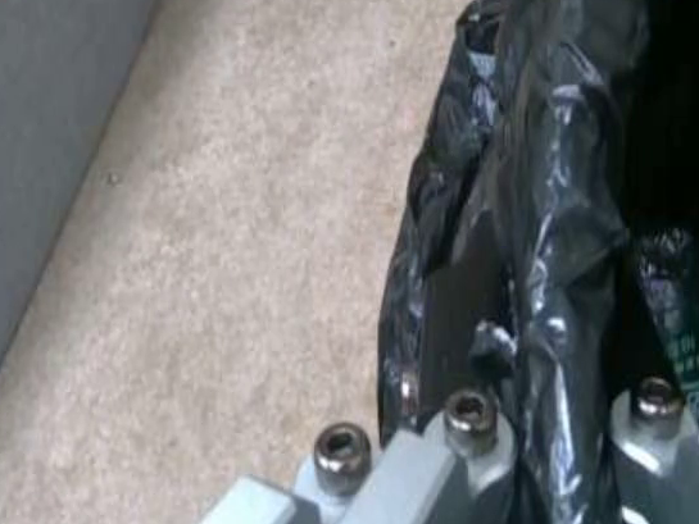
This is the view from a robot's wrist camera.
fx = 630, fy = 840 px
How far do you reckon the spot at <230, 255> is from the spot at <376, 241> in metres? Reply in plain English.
A straight line from the spot at <230, 255> to the spot at <376, 241> would be 0.14m long.
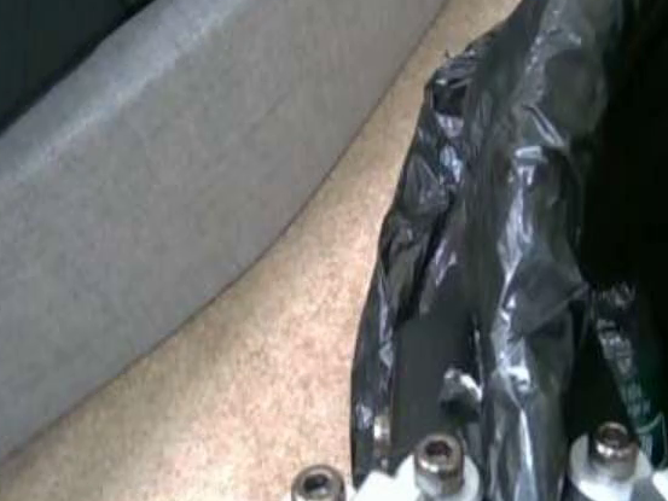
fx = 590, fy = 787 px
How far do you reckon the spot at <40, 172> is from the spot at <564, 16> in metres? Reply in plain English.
A straight line from the spot at <40, 172> to the spot at <564, 16> would be 0.37m long.
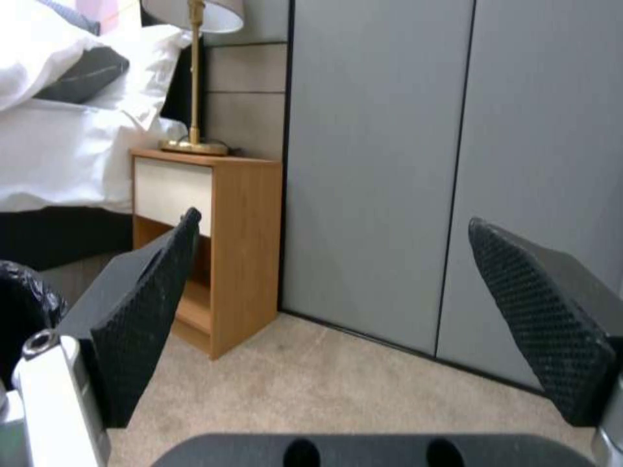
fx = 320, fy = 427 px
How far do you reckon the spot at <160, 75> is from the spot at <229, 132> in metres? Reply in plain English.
A straight line from the spot at <160, 75> to the spot at <229, 132> would be 0.27m long.
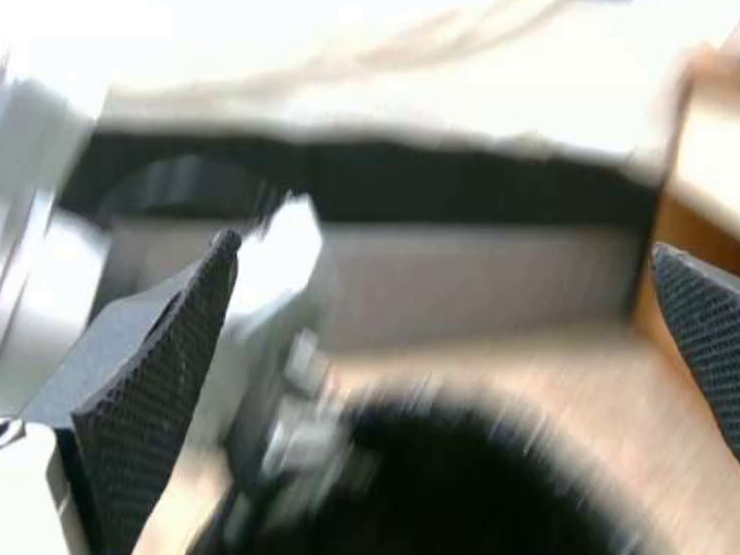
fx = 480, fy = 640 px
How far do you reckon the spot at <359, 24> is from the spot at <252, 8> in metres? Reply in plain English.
A straight line from the spot at <359, 24> to the spot at <252, 8> would be 0.15m long.
